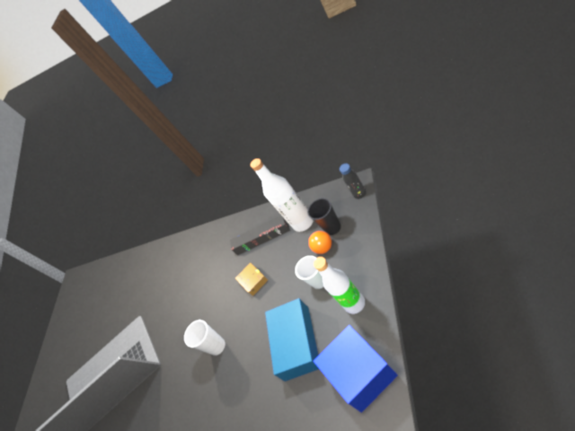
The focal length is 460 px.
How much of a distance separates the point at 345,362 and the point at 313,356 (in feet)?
0.379

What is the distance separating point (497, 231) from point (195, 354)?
1.356 metres

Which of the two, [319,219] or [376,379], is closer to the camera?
[376,379]

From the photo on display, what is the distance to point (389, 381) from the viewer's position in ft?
3.510

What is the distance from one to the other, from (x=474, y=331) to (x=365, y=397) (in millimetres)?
935

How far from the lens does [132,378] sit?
1.364 meters

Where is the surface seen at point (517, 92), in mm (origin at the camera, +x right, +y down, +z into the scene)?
(1154, -617, 2332)

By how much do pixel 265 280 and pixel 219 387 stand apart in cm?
32.8

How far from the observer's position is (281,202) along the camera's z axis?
1.347 meters

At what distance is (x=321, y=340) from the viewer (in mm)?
1222

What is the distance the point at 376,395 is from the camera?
42.16 inches

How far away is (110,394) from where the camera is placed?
52.93 inches

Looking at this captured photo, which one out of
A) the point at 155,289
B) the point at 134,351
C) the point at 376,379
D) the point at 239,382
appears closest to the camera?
the point at 376,379

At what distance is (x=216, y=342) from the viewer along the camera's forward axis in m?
1.315

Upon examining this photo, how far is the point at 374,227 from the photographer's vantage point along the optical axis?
1342 millimetres

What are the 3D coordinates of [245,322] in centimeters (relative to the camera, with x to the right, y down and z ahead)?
(-12.3, 31.6, 136.7)

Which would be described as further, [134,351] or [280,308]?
[134,351]
